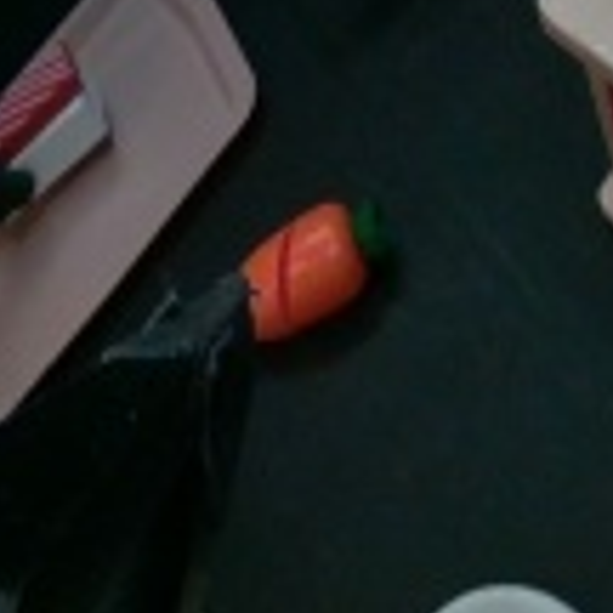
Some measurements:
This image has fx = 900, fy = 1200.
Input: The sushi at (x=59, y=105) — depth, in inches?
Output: 20.8 in
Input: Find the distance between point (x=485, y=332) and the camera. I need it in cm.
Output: 40.3 cm
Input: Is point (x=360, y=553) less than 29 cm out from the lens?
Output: No
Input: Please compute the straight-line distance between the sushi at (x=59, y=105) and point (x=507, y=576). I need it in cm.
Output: 32.5 cm
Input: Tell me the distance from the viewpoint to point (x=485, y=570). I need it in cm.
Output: 37.2 cm
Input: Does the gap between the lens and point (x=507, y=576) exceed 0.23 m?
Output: Yes
